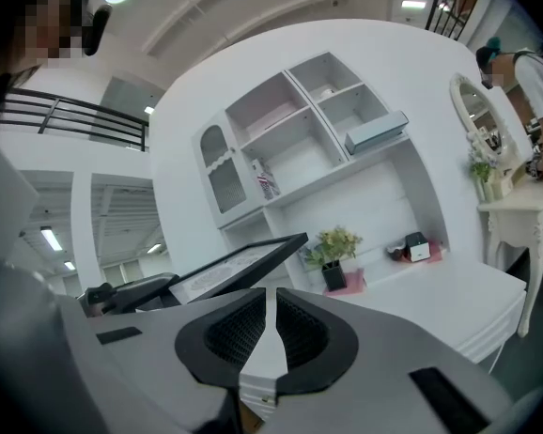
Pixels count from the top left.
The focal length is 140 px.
How far from the plant located at (332,252) is the shelf located at (291,142)? A rough figure will do.

674 mm.

Would the shelf located at (291,142) be more than 2000 mm from the camera in this shot?

No.

At what distance from the camera does the plant located at (332,252) appear? A rough figure will do.

706 mm.

Answer this for the image: the spot at (187,257) closer to the camera than the spot at (325,122)?

No.

From where the camera stands, is the spot at (386,269) or the spot at (161,217) closer?

The spot at (386,269).

Looking at this photo, what's the depth of the spot at (406,189)? A rough figure will do.

573 mm.

Estimate how far from the lens the spot at (356,177) is. A rough figure will do.

701 mm.

